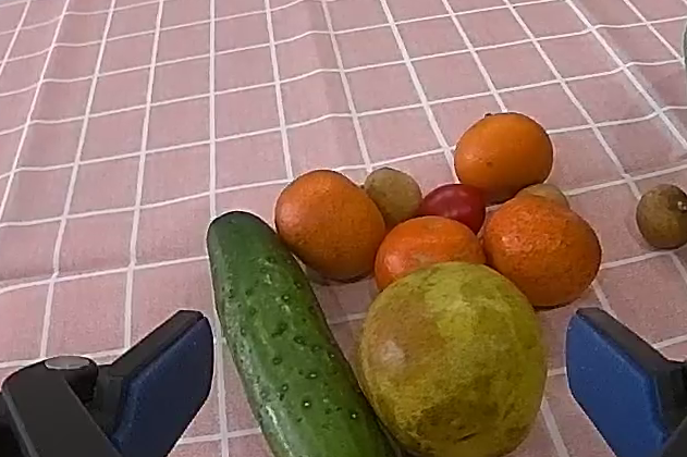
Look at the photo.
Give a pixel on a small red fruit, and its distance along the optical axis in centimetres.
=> [456, 206], 34 cm
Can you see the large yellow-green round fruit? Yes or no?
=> yes
